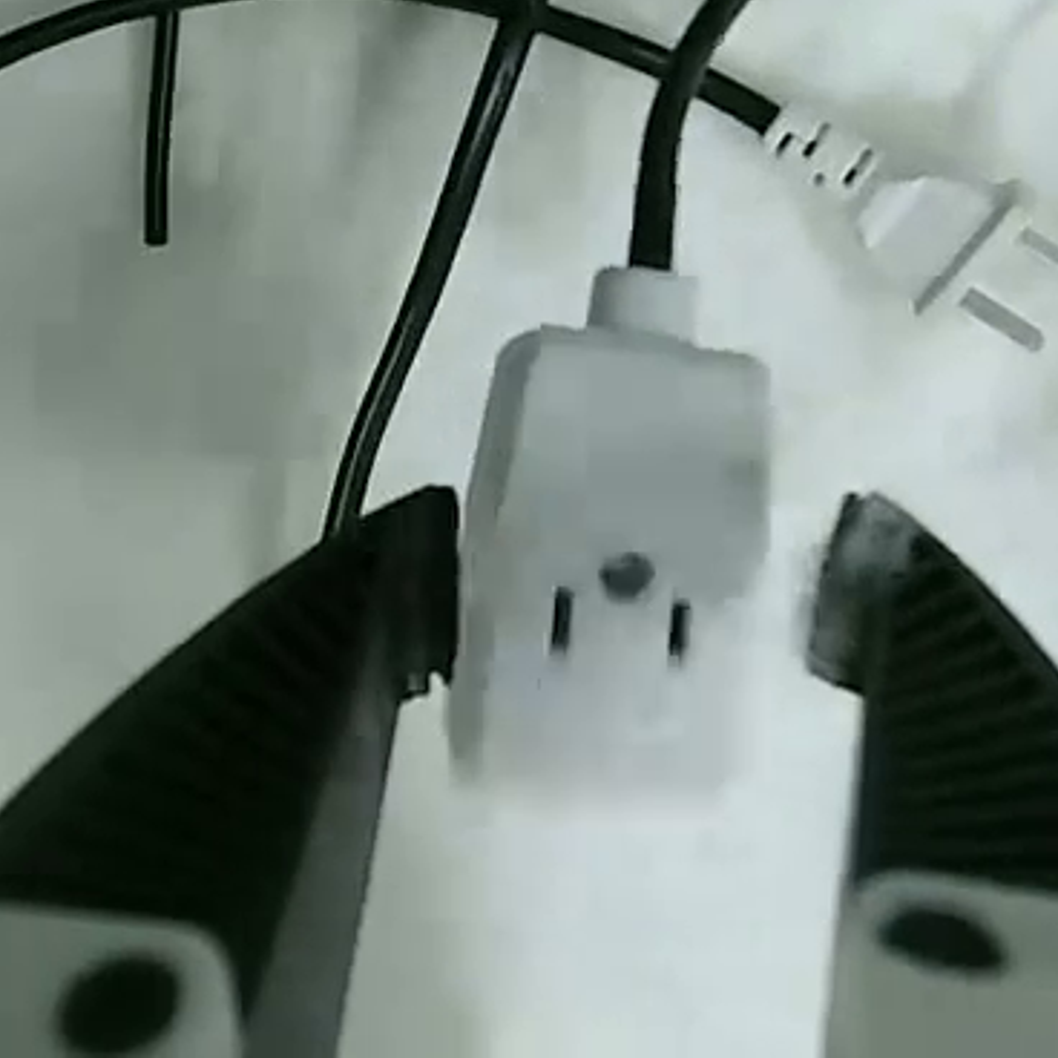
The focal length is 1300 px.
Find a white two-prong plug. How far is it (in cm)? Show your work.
Position in the image: (953, 240)
Edge pixels: (903, 293), (942, 173)
Apparent size = √((942 − 903)² + (293 − 173)²) = 126 px
Actual size ≈ 2.0 cm
Depth = focal length × actual size / apparent size = 1300 × 2.0 / 126 = 20.6 cm
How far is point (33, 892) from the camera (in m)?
0.082
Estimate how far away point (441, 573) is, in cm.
12.8
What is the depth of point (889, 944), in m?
0.076
